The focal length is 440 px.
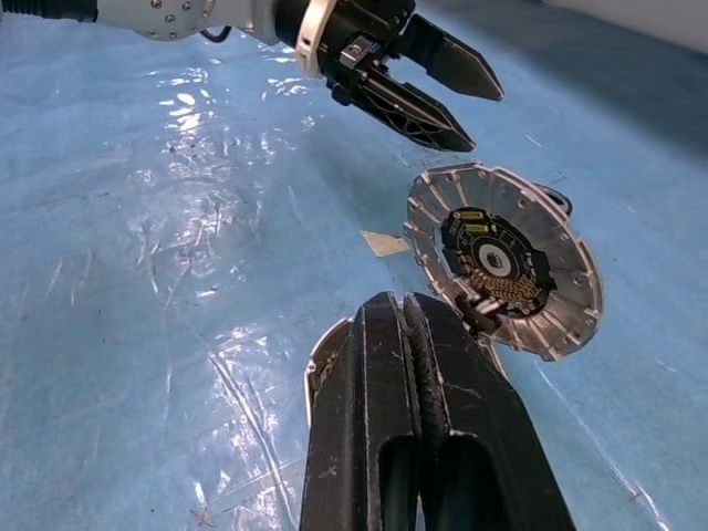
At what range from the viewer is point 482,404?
0.213ft

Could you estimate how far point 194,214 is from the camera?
328 millimetres

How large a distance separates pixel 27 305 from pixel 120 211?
9.3cm

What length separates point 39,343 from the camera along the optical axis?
252mm

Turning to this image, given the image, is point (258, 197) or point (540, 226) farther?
point (258, 197)

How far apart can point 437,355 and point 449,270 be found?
0.472ft

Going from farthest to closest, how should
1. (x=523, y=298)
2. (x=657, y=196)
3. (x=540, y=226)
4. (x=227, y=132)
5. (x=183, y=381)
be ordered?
(x=227, y=132)
(x=657, y=196)
(x=183, y=381)
(x=523, y=298)
(x=540, y=226)

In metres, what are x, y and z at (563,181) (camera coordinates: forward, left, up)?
(0.352, -0.174, 0.070)

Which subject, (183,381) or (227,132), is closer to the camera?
(183,381)

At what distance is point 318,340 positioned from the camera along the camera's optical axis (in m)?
0.249

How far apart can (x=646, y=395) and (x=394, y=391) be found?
225mm

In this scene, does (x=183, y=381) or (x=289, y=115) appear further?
(x=289, y=115)

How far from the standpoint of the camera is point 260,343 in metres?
0.251

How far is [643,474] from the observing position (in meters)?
0.202

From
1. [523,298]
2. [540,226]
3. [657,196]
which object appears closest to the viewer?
[540,226]

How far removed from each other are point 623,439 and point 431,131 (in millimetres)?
186

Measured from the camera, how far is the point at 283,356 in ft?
0.806

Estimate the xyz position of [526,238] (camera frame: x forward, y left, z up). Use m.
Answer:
(0.161, -0.065, 0.011)

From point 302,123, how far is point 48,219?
22.6 cm

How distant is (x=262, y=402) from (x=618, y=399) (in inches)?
7.32

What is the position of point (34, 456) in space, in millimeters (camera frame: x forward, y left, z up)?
(209, 152, -91)

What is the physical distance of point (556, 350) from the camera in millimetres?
178

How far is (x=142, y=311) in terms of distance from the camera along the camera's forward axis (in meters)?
0.267
